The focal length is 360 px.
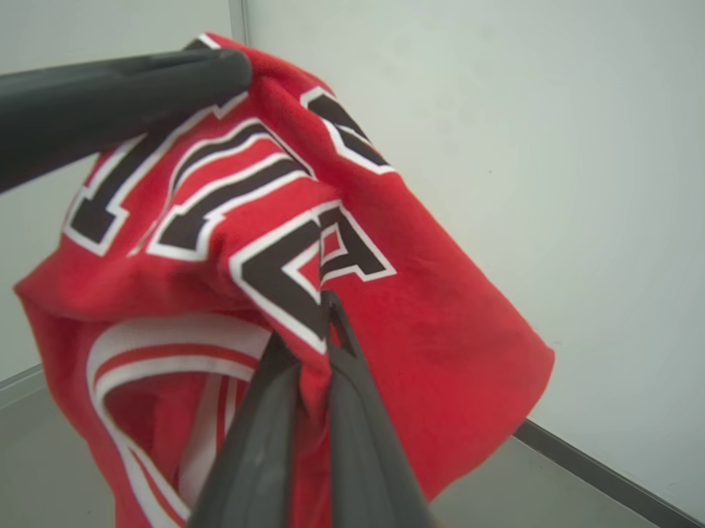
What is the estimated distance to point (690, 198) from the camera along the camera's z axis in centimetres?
37.3

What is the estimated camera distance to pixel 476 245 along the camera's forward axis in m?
0.56

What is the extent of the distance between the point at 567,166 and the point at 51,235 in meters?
0.77

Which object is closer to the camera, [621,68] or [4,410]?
[621,68]

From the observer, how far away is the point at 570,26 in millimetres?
397

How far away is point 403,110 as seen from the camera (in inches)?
22.39

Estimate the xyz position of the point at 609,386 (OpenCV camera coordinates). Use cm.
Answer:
(34.5, 16.4, 48.8)

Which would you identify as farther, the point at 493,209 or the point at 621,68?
the point at 493,209

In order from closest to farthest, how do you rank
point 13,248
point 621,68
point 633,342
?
point 621,68
point 633,342
point 13,248

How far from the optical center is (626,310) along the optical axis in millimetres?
445

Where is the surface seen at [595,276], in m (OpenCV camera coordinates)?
(0.298, 0.016, 0.459)

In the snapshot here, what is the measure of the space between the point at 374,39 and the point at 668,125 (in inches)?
15.28

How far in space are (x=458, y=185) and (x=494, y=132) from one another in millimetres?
84

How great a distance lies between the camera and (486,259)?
55.2 centimetres

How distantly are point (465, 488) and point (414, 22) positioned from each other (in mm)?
673

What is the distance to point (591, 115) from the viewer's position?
0.41 meters

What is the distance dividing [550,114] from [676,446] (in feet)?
1.45

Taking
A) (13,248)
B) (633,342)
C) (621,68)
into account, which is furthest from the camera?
(13,248)

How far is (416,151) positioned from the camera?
0.58 m

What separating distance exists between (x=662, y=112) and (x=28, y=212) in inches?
33.33

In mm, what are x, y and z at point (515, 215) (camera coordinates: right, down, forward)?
(218, -64, 502)

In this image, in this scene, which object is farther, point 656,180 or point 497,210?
point 497,210

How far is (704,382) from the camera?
410mm
